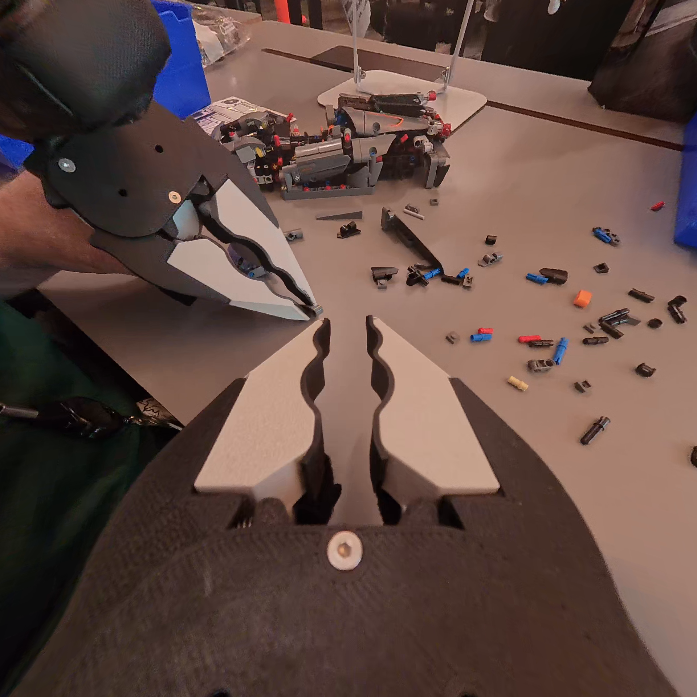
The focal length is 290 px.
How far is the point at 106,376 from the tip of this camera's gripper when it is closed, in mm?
194

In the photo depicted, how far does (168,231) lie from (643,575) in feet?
1.011

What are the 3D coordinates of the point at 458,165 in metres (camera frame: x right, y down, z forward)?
(0.134, -0.223, 0.356)

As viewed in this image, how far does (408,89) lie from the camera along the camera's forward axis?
0.460 m

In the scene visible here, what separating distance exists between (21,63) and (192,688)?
0.133 m

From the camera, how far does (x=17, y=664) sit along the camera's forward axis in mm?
121

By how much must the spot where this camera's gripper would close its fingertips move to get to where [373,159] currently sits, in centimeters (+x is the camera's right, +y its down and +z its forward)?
(2.5, -17.8, 14.7)

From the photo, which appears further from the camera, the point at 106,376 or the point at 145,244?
the point at 106,376

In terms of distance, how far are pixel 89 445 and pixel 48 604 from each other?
71 mm

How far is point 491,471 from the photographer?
0.067 m

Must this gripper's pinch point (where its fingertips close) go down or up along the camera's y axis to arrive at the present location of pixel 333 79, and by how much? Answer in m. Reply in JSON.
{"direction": "up", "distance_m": 0.455}

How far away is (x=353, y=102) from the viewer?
0.306m

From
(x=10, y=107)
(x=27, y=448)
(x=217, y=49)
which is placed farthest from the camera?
(x=217, y=49)

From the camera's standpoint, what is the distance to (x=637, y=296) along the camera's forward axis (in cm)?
23.9

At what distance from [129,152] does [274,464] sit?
174 mm

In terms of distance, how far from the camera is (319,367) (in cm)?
10.4

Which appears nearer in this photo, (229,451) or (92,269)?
(229,451)

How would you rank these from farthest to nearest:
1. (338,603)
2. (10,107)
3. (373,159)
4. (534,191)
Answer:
(534,191), (373,159), (10,107), (338,603)

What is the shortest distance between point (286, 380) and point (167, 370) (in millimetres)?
169

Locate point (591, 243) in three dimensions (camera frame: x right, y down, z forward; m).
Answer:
(0.231, -0.100, 0.278)

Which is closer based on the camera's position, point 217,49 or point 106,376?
point 106,376

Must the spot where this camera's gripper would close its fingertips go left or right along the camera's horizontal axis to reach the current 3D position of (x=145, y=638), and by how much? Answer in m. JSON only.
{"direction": "left", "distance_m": 0.028}

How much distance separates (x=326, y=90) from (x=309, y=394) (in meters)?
0.572

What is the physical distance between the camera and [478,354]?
0.219 m

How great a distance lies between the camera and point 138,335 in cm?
23.4

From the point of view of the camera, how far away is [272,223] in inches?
7.81

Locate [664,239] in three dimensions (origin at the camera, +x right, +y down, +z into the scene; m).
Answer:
(0.300, -0.104, 0.278)
